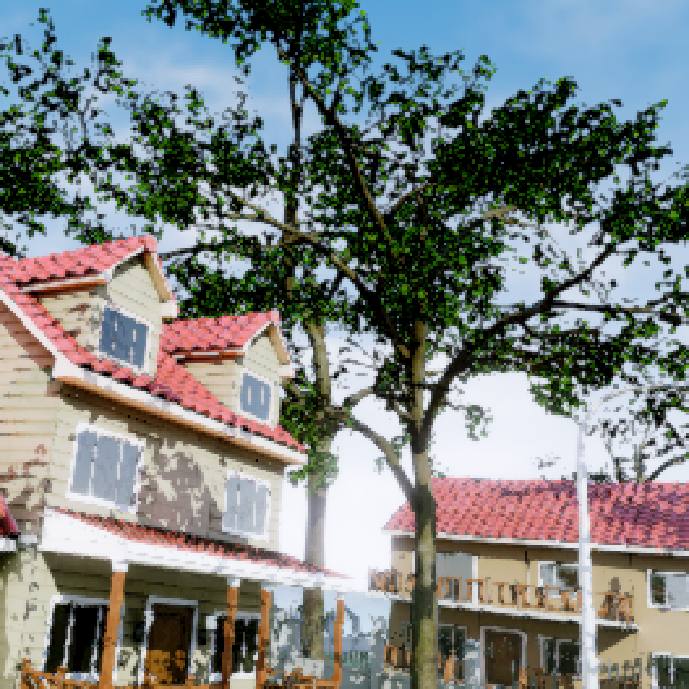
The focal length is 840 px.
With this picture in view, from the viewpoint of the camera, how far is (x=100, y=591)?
48.8 ft

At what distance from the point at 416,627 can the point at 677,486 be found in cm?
2040

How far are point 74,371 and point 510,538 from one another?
28624 millimetres

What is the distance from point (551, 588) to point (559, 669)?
4213 millimetres

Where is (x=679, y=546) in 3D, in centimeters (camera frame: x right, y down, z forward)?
(1213, 765, 3641)

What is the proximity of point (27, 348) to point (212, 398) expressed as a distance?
5.22 metres

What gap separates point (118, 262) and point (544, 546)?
2835 centimetres

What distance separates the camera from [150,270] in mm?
16749

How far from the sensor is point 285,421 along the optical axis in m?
24.0

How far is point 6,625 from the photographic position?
524 inches

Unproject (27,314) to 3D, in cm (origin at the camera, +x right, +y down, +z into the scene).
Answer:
(-600, -54, 1483)

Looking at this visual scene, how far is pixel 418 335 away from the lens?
92.9 feet

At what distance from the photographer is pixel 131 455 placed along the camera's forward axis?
52.5 feet

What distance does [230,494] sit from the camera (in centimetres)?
1907

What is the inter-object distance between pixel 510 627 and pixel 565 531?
4.70m

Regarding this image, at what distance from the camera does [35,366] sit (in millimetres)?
14718

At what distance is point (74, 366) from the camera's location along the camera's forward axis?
13.9 m

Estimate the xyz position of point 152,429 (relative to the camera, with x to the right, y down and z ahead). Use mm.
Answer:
(-3964, 1730, 16576)
